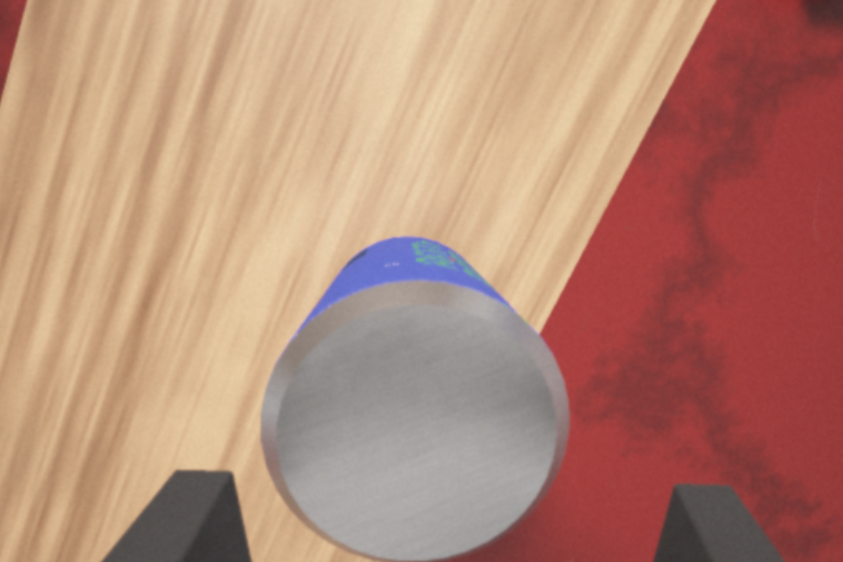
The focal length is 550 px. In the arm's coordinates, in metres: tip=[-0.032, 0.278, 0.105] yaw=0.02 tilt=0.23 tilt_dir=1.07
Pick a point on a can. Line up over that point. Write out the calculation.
Can: at (413, 410)
Going straight down, the gripper lands at: (442, 467)
Error right in the image ≈ -0.006 m
Error up in the image ≈ 0.013 m
Image right, in the arm's axes = (cos(yaw), sin(yaw)) = (cos(0.02), sin(0.02)) = (1.000, 0.020)
Image up, in the arm's axes = (-sin(yaw), cos(yaw)) = (-0.020, 1.000)
Move = error right × image right + error up × image up = -0.006 × (1.000, 0.020) + 0.013 × (-0.020, 1.000) = (-0.006, 0.013) m
Goal = tip + move = (-0.032, 0.278) + (-0.006, 0.013) = (-0.038, 0.291) m
Length of the move = √((-0.006)² + 0.013²) = 0.014 m
Lined up before the move (within 0.02 m)? 0.014 < 0.02, so yes
